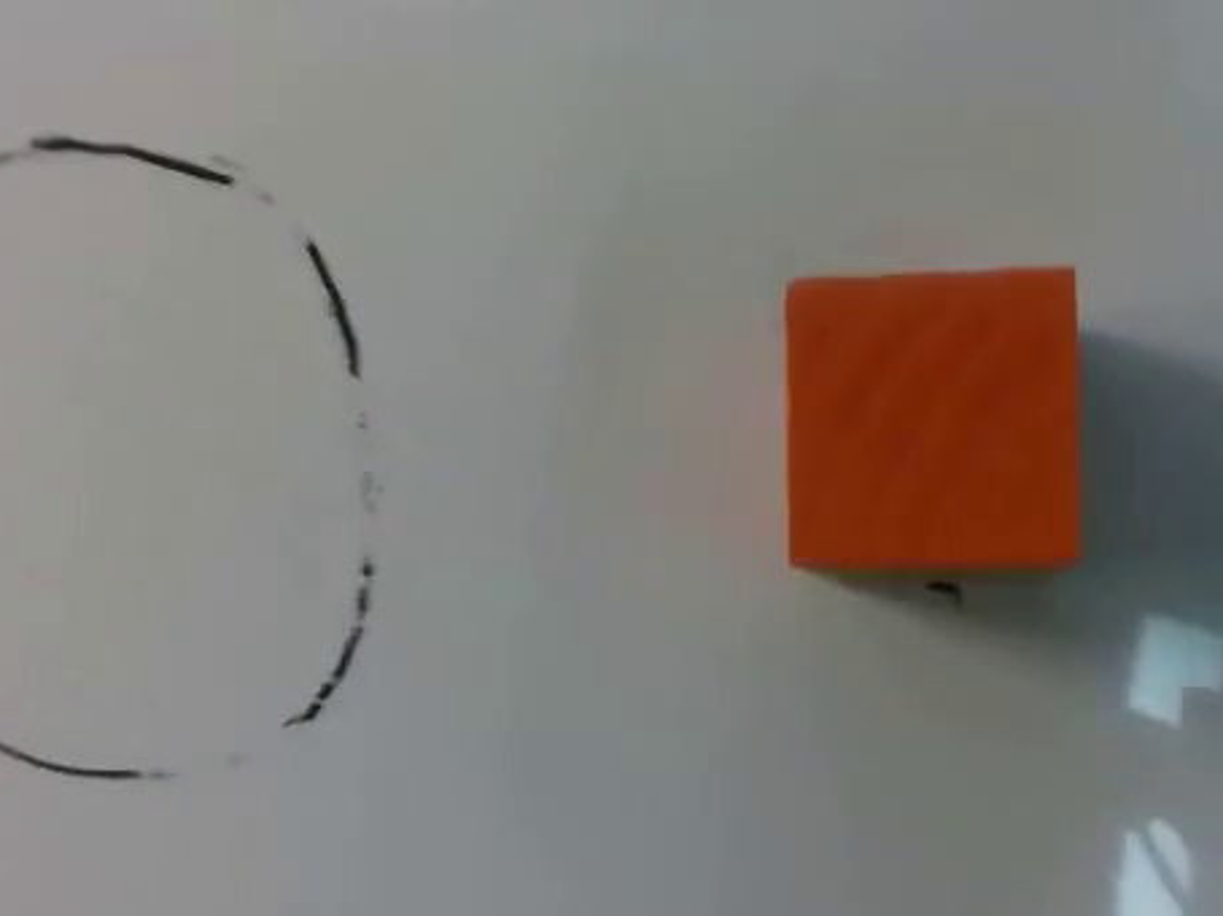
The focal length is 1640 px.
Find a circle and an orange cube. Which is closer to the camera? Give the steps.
Circle: pixel (136, 456), depth ≈ 34.2 cm
Orange cube: pixel (933, 413), depth ≈ 26.4 cm
Depths: 26.4 < 34.2
Closer: orange cube
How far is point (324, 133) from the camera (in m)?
0.335
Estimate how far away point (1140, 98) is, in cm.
31.4
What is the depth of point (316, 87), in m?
0.335
